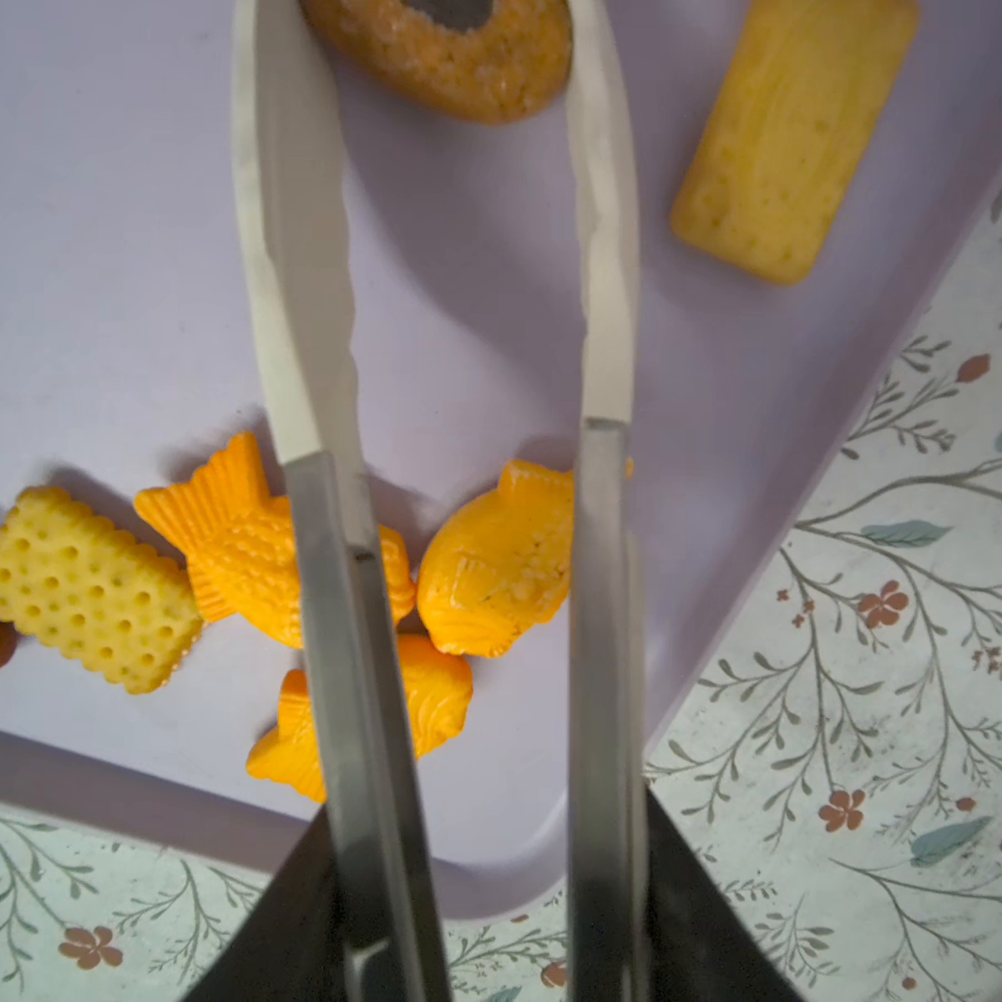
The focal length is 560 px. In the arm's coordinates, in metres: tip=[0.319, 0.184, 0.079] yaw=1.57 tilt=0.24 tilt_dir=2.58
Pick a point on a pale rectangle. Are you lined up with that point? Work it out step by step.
Pale rectangle: at (789, 139)
Going straight down, the gripper lands at: (472, 654)
Error right in the picture: about 0.069 m
Error up in the picture: about 0.111 m
Picture right, in the arm's axes = (cos(yaw), sin(yaw)) = (cos(1.57), sin(1.57)) = (0.001, 1.000)
Picture up, in the arm's axes = (-sin(yaw), cos(yaw)) = (-1.000, 0.001)
Move = error right * picture right + error up * picture up = 0.069 * (0.001, 1.000) + 0.111 * (-1.000, 0.001) = (-0.111, 0.069) m
Goal = tip + move = (0.319, 0.184) + (-0.111, 0.069) = (0.208, 0.253) m
Distance to move = sqrt((-0.111)^2 + 0.069^2) = 0.131 m
Lined up (within 0.02 m)? 0.131 >= 0.02, so no
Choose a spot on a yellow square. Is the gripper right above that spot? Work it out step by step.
Yellow square: at (87, 589)
Going straight down, the gripper lands at: (472, 654)
Error right in the picture: about -0.089 m
Error up in the picture: about 0.019 m
Picture right, in the arm's axes = (cos(yaw), sin(yaw)) = (cos(1.57), sin(1.57)) = (0.001, 1.000)
Picture up, in the arm's axes = (-sin(yaw), cos(yaw)) = (-1.000, 0.001)
Move = error right * picture right + error up * picture up = -0.089 * (0.001, 1.000) + 0.019 * (-1.000, 0.001) = (-0.019, -0.089) m
Goal = tip + move = (0.319, 0.184) + (-0.019, -0.089) = (0.300, 0.095) m
Distance to move = sqrt((-0.019)^2 + (-0.089)^2) = 0.091 m
Lined up (within 0.02 m)? 0.091 >= 0.02, so no
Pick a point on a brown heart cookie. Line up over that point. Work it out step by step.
Brown heart cookie: at (461, 60)
Going straight down, the gripper lands at: (472, 654)
Error right in the picture: about -0.002 m
Error up in the picture: about 0.121 m
Picture right, in the arm's axes = (cos(yaw), sin(yaw)) = (cos(1.57), sin(1.57)) = (0.001, 1.000)
Picture up, in the arm's axes = (-sin(yaw), cos(yaw)) = (-1.000, 0.001)
Move = error right * picture right + error up * picture up = -0.002 * (0.001, 1.000) + 0.121 * (-1.000, 0.001) = (-0.121, -0.002) m
Goal = tip + move = (0.319, 0.184) + (-0.121, -0.002) = (0.198, 0.182) m
Distance to move = sqrt((-0.121)^2 + (-0.002)^2) = 0.121 m
Lined up already (within 0.02 m)? 0.121 >= 0.02, so no
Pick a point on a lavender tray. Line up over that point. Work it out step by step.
Lavender tray: at (2, 261)
Going straight down, the gripper lands at: (472, 654)
Error right in the picture: about -0.099 m
Error up in the picture: about 0.086 m
Picture right, in the arm's axes = (cos(yaw), sin(yaw)) = (cos(1.57), sin(1.57)) = (0.001, 1.000)
Picture up, in the arm's axes = (-sin(yaw), cos(yaw)) = (-1.000, 0.001)
Move = error right * picture right + error up * picture up = -0.099 * (0.001, 1.000) + 0.086 * (-1.000, 0.001) = (-0.086, -0.099) m
Goal = tip + move = (0.319, 0.184) + (-0.086, -0.099) = (0.233, 0.085) m
Distance to move = sqrt((-0.086)^2 + (-0.099)^2) = 0.131 m
Lined up already (within 0.02 m)? 0.131 >= 0.02, so no
